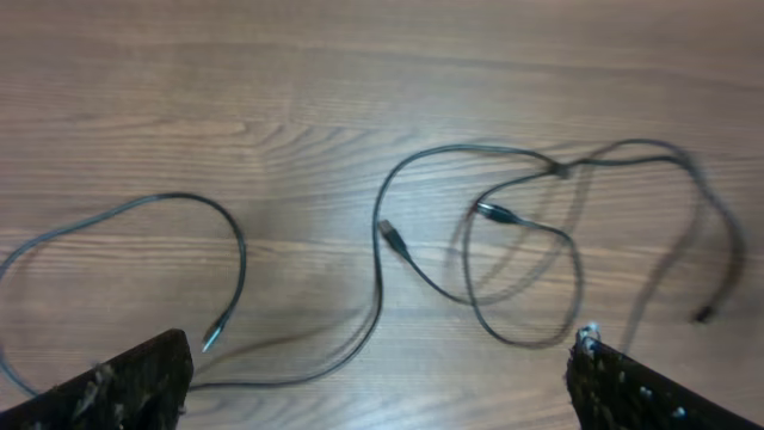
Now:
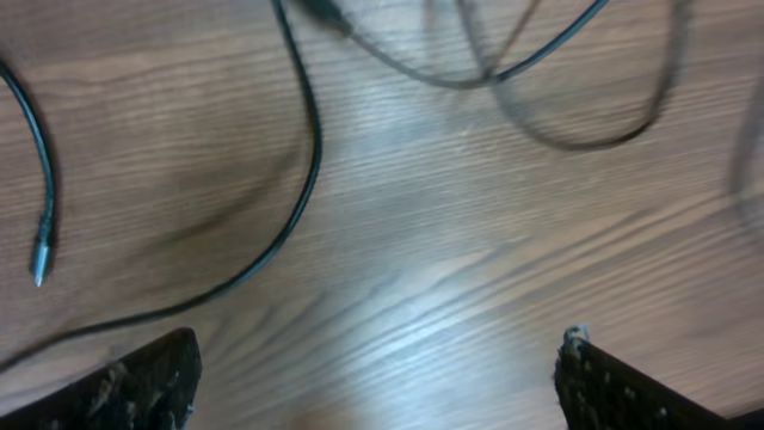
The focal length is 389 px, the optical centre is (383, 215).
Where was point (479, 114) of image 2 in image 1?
[466, 312]
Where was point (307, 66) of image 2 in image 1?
[382, 266]
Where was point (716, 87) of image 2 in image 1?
[601, 326]
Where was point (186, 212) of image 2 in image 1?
[294, 328]
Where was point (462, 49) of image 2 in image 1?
[462, 276]
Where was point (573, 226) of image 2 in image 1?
[512, 391]
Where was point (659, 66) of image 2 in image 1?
[568, 307]
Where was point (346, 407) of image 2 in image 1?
out of view
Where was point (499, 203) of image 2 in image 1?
[469, 366]
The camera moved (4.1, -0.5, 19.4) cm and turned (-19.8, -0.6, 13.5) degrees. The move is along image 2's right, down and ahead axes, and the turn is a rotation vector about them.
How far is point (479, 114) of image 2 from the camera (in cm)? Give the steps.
In image 1: (466, 312)
Lens distortion: small
Without the rotation = (466, 312) rotated by (19.8, 0.6, -13.5) degrees = (473, 155)
Shift in y = 155 − 114 = 41 px
Pixels from centre = 155 − 215 = -60 px
Depth = (focal length × move down − pixels from centre × move ahead) / shift = (389 × (-0.5) − (-60) × 19.4) / 41 = (-194.5 − (-1164)) / 41 = 969.5 / 41 = 23.6 cm
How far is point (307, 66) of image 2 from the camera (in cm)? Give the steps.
In image 1: (382, 266)
Lens distortion: small
Without the rotation = (382, 266) rotated by (19.8, 0.6, -13.5) degrees = (382, 130)
Shift in x = 382 − 307 = 75 px
Pixels from centre = 382 − 383 = -1 px
Depth = (focal length × move right − pixels from centre × move ahead) / shift = (389 × 4.1 − (-1) × 19.4) / 75 = (1594.9 − (-19.4)) / 75 = 1614.3 / 75 = 21.5 cm
